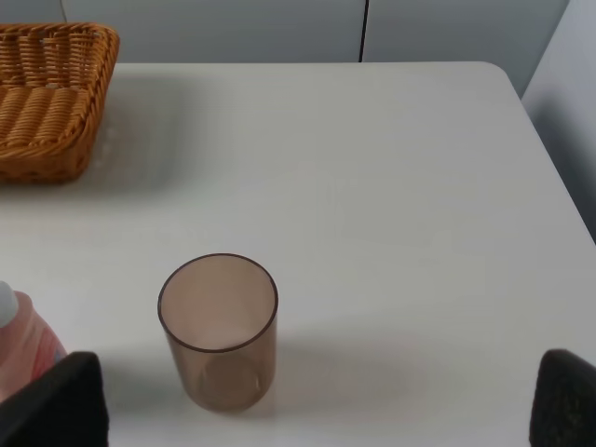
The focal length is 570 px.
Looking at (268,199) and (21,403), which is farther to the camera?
(268,199)

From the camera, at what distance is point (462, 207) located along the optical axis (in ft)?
1.72

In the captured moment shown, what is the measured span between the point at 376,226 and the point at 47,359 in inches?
11.37

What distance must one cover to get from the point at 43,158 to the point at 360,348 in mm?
307

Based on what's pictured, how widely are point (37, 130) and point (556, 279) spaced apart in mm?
501

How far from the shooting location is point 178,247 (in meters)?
0.48

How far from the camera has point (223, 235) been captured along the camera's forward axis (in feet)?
1.62

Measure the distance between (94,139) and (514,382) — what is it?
0.42m

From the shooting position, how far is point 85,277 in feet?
1.49

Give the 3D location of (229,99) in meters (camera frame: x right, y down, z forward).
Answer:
(-0.078, -0.140, 0.634)

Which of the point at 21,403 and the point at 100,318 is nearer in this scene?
the point at 21,403

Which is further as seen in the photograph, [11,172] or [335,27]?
[335,27]

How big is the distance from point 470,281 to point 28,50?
50.7 centimetres

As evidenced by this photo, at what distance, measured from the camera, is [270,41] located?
78.5 cm

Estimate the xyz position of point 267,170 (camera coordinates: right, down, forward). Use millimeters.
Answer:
(-31, -53, 552)

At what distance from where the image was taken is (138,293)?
1.461 ft

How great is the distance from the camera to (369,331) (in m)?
0.43

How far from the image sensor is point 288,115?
0.62m

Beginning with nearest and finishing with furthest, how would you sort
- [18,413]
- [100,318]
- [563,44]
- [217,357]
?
[18,413] < [217,357] < [100,318] < [563,44]

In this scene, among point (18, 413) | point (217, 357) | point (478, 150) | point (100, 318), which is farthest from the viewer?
point (478, 150)

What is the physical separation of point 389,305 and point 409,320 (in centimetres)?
1.9

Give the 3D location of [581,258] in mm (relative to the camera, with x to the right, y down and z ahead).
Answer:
(240, 29, 488)

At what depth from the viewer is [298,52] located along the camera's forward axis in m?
0.80
